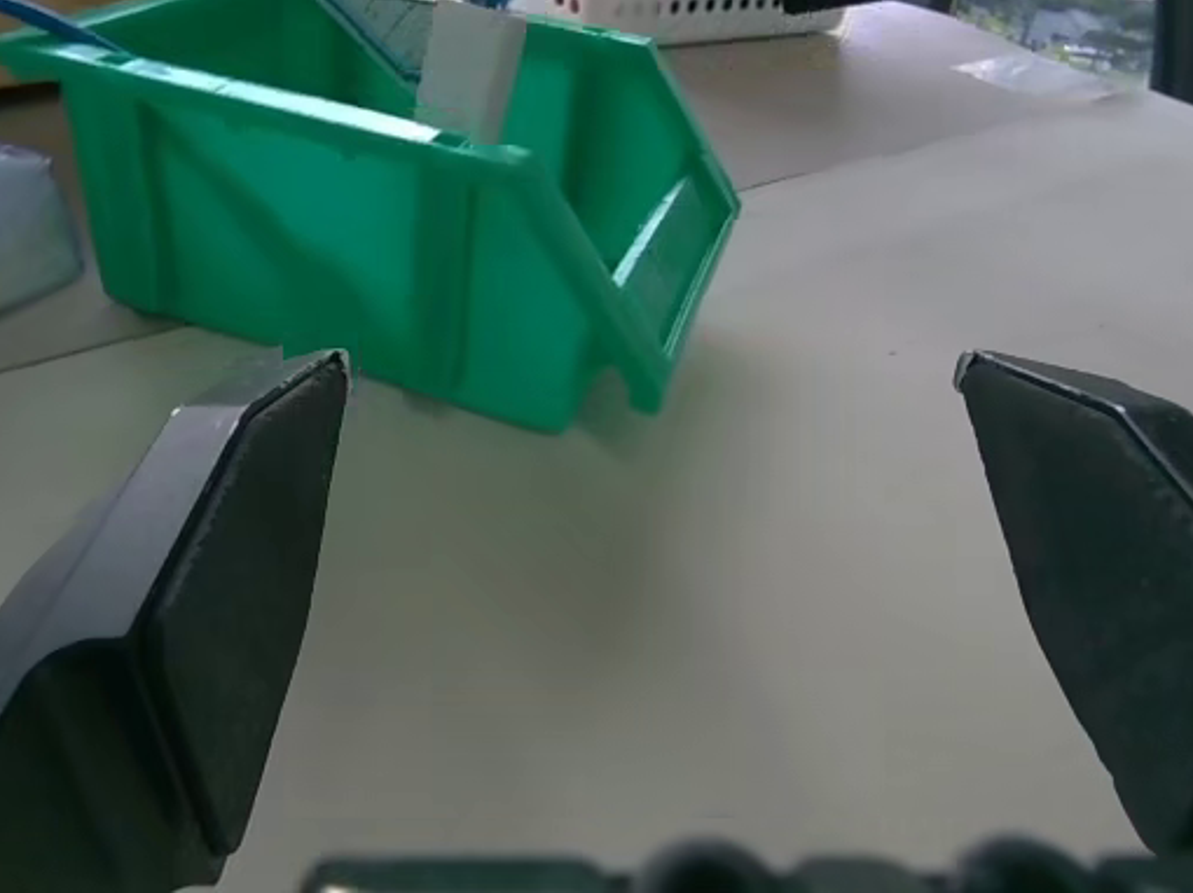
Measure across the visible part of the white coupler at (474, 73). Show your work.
True size ~ 2.3 cm
Edge pixels: (424, 62), (515, 83)
Size in pixels = sqrt((515 - 424)**2 + (83 - 62)**2) = 93 px
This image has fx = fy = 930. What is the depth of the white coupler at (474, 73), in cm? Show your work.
Depth = focal length * true size / size in pixels = 930 * 2.3 / 93 = 23.0 cm
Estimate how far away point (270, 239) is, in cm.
23.6
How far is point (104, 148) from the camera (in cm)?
23.4
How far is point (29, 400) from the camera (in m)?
0.238
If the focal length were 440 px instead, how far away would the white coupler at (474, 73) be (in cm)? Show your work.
Depth = focal length * true size / size in pixels = 440 * 2.3 / 93 = 10.9 cm
